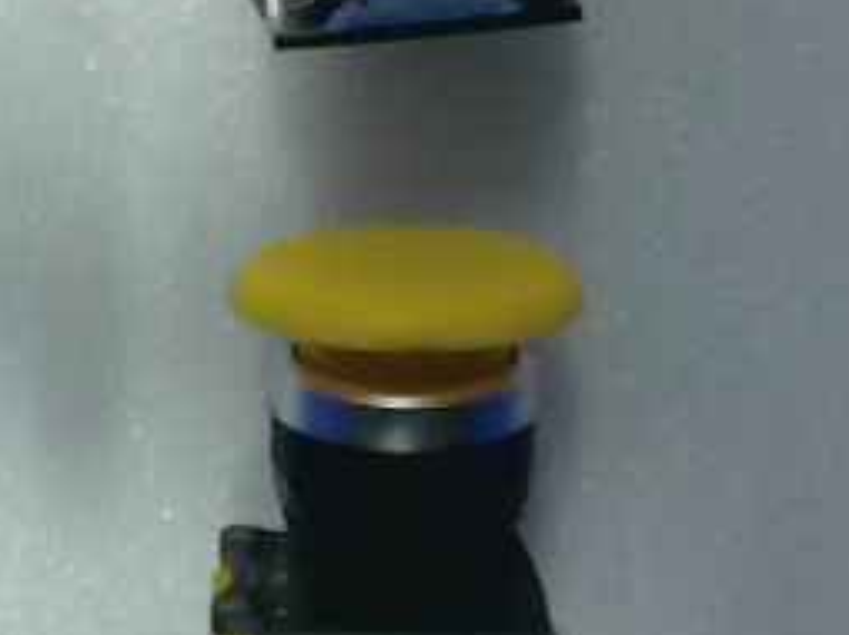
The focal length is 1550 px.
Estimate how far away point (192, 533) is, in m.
0.195
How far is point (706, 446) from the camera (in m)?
0.193
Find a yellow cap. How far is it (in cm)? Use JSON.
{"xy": [376, 289], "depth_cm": 17.0}
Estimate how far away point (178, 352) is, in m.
0.193
